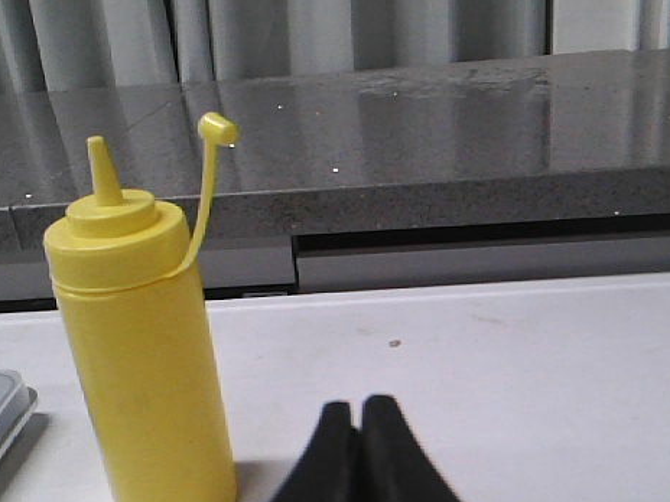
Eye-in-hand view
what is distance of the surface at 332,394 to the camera Close to 473 mm.
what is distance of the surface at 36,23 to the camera Close to 1148 mm.
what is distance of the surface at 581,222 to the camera Close to 601 mm.
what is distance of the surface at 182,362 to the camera Close to 326 mm.
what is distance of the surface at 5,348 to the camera Close to 579 mm.
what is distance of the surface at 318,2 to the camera Close to 1145 mm.
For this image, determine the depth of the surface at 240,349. Estimated at 539 mm.
